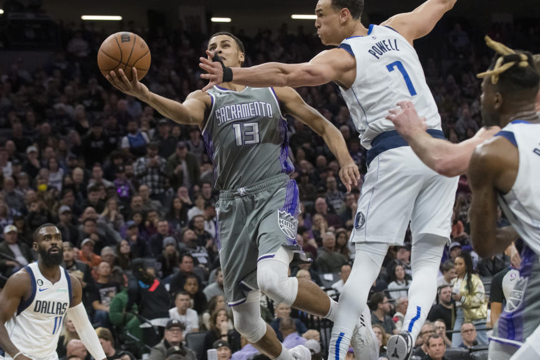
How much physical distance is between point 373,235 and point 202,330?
665 centimetres

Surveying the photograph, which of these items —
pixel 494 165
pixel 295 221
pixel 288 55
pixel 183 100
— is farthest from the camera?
pixel 288 55

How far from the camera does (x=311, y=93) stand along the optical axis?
21830mm

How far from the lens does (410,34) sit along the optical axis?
19.6ft

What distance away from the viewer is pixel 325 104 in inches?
855

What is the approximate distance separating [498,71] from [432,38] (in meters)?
24.1

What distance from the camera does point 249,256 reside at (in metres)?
6.30

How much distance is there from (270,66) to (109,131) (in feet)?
41.1

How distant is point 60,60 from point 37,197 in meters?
7.21

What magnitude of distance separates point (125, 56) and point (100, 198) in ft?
29.7

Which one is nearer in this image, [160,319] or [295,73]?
[295,73]

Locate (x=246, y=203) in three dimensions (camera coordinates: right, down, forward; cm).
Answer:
(-19, 19, 636)

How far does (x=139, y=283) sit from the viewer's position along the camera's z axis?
39.5 ft

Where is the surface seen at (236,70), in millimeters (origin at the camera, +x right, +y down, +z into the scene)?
(-211, -700, 4995)

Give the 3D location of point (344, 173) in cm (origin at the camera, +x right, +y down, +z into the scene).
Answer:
(55, -5, 579)

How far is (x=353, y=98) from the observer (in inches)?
222

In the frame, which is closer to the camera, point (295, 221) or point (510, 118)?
point (510, 118)

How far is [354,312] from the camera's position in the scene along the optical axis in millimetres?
5561

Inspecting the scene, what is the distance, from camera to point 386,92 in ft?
18.2

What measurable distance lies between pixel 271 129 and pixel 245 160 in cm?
34

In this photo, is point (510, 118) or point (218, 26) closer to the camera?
point (510, 118)

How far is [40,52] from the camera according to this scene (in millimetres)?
21020

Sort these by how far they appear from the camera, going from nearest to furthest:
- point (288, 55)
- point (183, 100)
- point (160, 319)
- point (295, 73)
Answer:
1. point (295, 73)
2. point (160, 319)
3. point (183, 100)
4. point (288, 55)
